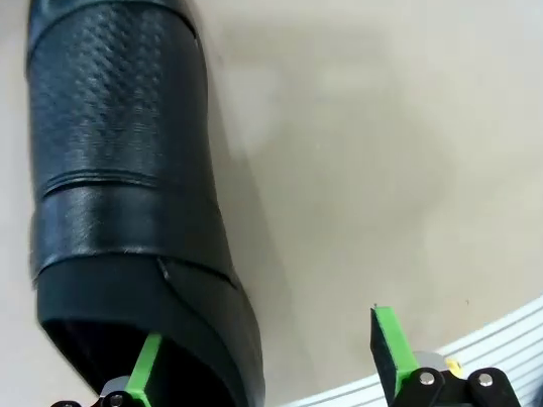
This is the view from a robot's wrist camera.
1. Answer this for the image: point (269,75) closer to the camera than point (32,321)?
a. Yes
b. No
a. Yes
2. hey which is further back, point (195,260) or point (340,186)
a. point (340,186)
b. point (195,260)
a. point (340,186)
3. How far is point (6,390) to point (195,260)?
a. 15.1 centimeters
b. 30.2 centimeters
b. 30.2 centimeters
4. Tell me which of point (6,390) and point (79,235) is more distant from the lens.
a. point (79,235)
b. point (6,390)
b. point (6,390)
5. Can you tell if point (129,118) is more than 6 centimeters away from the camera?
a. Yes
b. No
a. Yes
